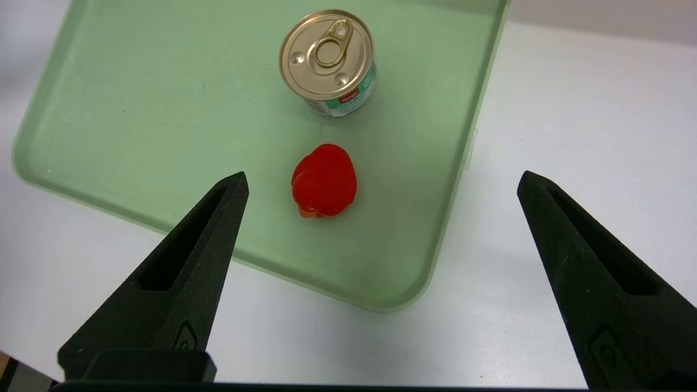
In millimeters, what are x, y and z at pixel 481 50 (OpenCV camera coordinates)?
(95, -108, 257)

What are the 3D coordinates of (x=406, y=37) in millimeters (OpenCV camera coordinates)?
(42, -124, 271)

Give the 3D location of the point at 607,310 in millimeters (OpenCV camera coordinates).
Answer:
(54, 23, 73)

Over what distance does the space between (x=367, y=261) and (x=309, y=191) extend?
67 mm

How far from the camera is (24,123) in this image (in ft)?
1.062

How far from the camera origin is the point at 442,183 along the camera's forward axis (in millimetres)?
247

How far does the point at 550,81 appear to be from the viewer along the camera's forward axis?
0.248 m

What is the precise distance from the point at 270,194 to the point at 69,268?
19.1 cm

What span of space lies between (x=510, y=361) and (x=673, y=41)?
24.0 centimetres

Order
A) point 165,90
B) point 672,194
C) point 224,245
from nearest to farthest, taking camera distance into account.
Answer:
point 224,245 < point 672,194 < point 165,90

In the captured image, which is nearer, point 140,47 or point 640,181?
point 640,181

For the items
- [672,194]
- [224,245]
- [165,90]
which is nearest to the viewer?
[224,245]

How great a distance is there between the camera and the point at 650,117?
23.1 cm

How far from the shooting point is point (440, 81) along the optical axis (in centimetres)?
26.0

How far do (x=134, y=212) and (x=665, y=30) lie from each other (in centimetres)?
41.7

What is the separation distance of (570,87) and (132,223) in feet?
1.156

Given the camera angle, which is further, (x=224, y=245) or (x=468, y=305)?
(x=468, y=305)

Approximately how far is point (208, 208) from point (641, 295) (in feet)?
0.342

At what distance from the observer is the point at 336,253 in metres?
0.255

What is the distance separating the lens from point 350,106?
0.843 ft

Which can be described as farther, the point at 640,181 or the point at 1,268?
the point at 1,268

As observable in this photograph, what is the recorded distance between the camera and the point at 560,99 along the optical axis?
24.4cm

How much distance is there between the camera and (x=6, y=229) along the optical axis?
12.52 inches
